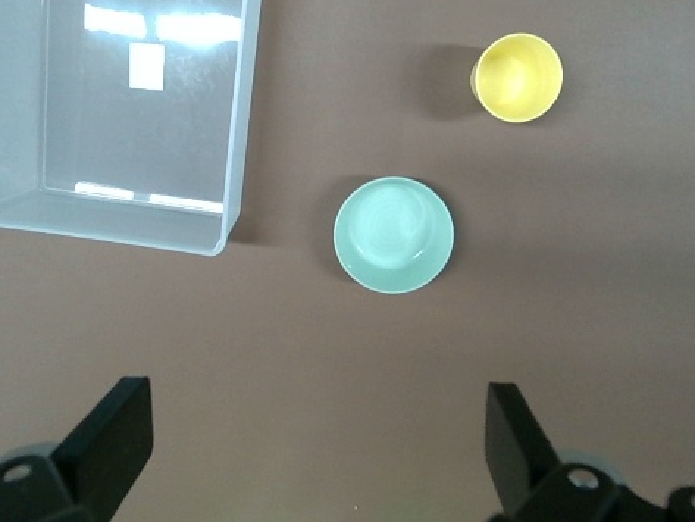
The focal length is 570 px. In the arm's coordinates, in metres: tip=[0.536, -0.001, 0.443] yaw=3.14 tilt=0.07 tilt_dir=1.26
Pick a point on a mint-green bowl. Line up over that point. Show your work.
Mint-green bowl: at (394, 234)
Going straight down, the gripper lands at: (354, 194)
Error right in the picture: about 0.041 m
Error up in the picture: about -0.046 m
Picture right, in the arm's axes = (cos(yaw), sin(yaw)) = (cos(3.14), sin(3.14)) = (-1.000, 0.002)
Picture up, in the arm's axes = (-sin(yaw), cos(yaw)) = (-0.002, -1.000)
Move = error right * picture right + error up * picture up = 0.041 * (-1.000, 0.002) + (-0.046) * (-0.002, -1.000) = (-0.041, 0.046) m
Target = tip + move = (0.536, -0.001) + (-0.041, 0.046) = (0.495, 0.045) m
Distance to move = sqrt((-0.041)^2 + 0.046^2) = 0.062 m
Lined up to begin with (within 0.02 m)? 0.062 >= 0.02, so no
